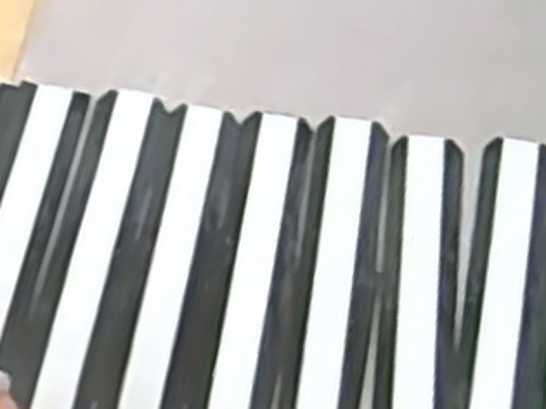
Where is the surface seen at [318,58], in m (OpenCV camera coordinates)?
(0.020, -0.064, 0.502)

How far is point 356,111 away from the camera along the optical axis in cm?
49.3

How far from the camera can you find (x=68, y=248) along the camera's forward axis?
478mm

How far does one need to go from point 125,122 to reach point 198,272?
7.7cm

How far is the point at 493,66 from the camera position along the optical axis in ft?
1.625

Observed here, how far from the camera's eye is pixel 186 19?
0.511 metres

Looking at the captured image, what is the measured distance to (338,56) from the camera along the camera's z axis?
0.502 meters

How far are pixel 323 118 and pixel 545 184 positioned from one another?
98 millimetres

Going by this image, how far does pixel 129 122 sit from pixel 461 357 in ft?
0.566

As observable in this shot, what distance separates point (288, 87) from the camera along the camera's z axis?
49.7 cm

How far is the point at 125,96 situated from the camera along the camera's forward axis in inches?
19.65

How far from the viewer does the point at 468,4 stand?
1.672ft

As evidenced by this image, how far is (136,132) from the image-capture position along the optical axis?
49.7cm

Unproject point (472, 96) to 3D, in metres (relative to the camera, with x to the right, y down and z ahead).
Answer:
(0.086, -0.047, 0.490)

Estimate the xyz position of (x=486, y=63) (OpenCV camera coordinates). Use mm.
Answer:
(93, -62, 496)

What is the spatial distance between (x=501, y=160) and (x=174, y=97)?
0.143 meters
